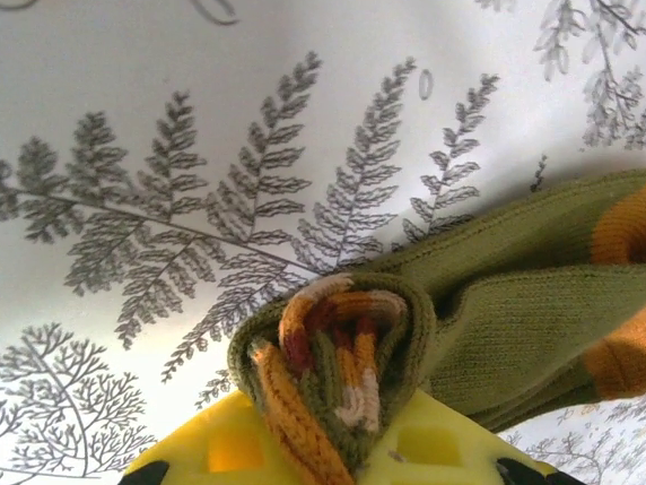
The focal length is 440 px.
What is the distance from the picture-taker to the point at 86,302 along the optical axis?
2.94 inches

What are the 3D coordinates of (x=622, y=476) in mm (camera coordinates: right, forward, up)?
(205, 297, -160)

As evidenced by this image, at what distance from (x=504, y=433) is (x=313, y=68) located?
167mm

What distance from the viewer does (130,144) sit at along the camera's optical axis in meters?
0.065

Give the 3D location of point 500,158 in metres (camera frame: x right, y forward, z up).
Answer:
(0.039, 0.097, 0.018)

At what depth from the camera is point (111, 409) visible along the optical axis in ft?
0.291

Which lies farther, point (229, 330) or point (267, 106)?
point (229, 330)

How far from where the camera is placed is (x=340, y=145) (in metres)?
0.079

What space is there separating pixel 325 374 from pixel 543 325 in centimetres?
6.0

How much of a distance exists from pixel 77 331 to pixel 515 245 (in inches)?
3.73

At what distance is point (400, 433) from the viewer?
71mm

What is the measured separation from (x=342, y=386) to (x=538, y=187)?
6.9 cm

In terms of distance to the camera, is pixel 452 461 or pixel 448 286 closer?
pixel 452 461

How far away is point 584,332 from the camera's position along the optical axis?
107mm

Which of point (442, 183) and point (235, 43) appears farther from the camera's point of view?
point (442, 183)

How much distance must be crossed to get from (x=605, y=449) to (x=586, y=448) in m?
0.025

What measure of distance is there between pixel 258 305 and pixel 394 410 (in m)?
0.034

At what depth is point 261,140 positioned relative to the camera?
73 millimetres

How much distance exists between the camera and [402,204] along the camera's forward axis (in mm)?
92

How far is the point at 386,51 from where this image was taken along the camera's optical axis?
0.241 feet

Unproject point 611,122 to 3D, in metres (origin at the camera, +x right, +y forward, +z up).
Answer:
(0.070, 0.105, 0.029)
